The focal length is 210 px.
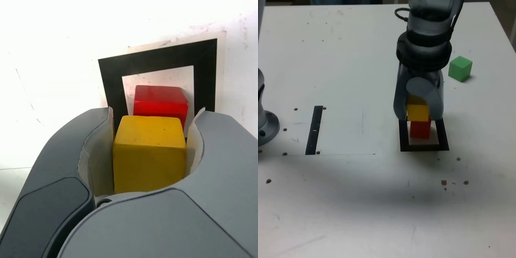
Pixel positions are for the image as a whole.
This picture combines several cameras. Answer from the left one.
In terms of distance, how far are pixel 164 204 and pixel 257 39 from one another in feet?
0.548

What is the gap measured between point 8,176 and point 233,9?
292 millimetres

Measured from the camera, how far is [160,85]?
7.45 inches

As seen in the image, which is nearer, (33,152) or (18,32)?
(18,32)

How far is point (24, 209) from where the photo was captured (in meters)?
0.063

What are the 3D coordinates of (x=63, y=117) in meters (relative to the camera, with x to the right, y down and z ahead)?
(-0.067, -0.012, 0.210)

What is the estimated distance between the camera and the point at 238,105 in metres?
0.195

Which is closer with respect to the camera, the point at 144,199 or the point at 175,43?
the point at 144,199

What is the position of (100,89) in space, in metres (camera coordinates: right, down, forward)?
(-0.026, -0.037, 0.194)

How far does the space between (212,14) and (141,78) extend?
0.233ft

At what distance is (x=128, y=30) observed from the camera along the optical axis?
169 mm

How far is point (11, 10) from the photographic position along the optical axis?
0.541 ft

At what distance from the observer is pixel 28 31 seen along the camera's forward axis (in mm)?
172

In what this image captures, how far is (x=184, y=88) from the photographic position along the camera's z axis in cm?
19.0

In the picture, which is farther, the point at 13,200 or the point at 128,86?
the point at 13,200

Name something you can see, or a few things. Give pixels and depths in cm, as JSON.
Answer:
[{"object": "red cube", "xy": [161, 101], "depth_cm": 15.8}, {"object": "yellow cube", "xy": [149, 153], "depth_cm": 11.4}]

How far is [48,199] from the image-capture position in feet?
0.214

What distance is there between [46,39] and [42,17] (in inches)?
0.67
